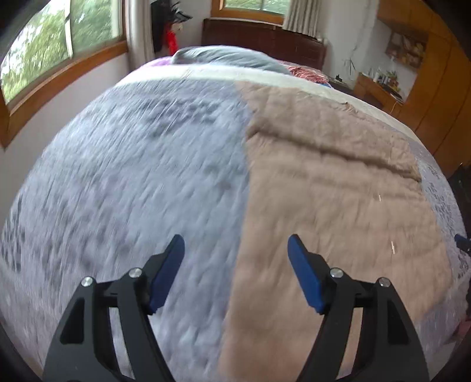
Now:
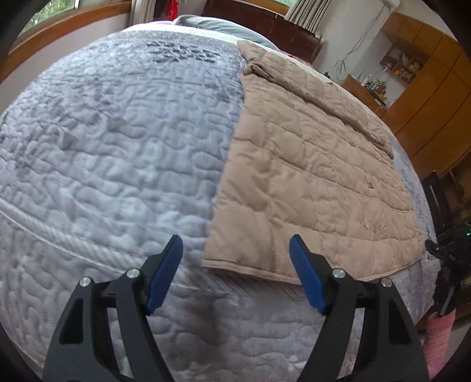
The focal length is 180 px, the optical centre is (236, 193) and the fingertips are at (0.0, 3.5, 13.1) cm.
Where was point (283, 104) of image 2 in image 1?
[295, 178]
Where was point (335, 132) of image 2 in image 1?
[357, 191]
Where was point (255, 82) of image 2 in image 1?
[260, 150]
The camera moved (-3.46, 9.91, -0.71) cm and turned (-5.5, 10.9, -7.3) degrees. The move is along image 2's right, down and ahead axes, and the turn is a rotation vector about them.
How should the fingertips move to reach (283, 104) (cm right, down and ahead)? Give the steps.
In image 1: (295, 178)
Lens distortion: too large to triangulate
Depth by eye ~ 23.1 cm
Right of the camera ~ 6.9 cm
Down from the camera ~ -12.9 cm
From the fingertips = (right, down, depth) - fingertips = (6.9, -12.9, 23.1) - (0.0, 3.5, 13.1) = (6.9, -16.4, 10.0) cm
Between the fingers? no
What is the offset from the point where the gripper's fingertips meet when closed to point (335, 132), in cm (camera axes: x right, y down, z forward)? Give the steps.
In image 1: (357, 191)
Lens distortion: too large to triangulate
Depth by eye ~ 26.0 cm
Right of the camera ~ 16.7 cm
Down from the camera ~ -10.3 cm
From the fingertips = (right, down, depth) - fingertips = (16.7, -10.3, 26.0) - (0.0, 3.5, 13.1) = (16.7, -13.8, 12.9) cm
Between the fingers? no
